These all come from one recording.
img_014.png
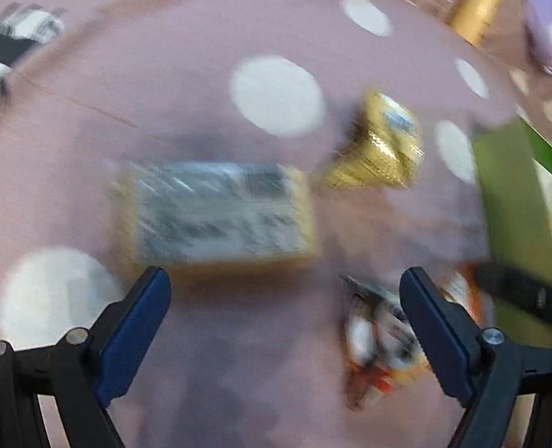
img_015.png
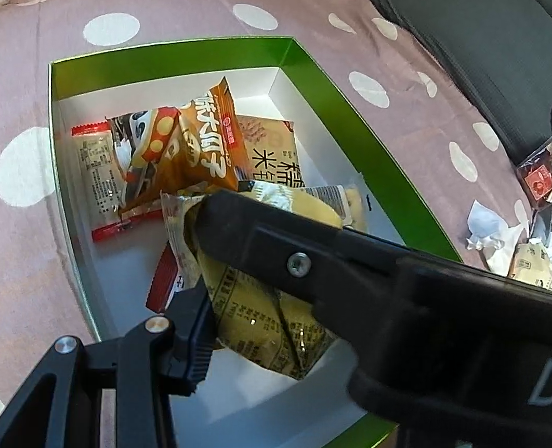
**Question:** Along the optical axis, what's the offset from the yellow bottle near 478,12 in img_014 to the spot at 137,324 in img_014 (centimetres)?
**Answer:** -31 cm

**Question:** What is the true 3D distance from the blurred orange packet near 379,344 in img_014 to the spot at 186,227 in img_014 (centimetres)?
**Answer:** 11 cm

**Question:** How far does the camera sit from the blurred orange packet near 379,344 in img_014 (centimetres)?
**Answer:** 15 cm

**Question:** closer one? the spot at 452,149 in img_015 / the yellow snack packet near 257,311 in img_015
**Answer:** The yellow snack packet near 257,311 in img_015

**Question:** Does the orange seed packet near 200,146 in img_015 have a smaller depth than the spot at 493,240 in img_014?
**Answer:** Yes

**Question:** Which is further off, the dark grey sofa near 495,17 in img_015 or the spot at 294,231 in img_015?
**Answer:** The dark grey sofa near 495,17 in img_015

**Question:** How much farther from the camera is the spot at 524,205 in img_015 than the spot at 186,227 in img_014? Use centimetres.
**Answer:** 30 cm

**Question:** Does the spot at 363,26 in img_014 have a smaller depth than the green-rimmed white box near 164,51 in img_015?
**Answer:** No

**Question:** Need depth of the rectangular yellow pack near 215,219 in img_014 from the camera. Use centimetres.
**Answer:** 15 cm

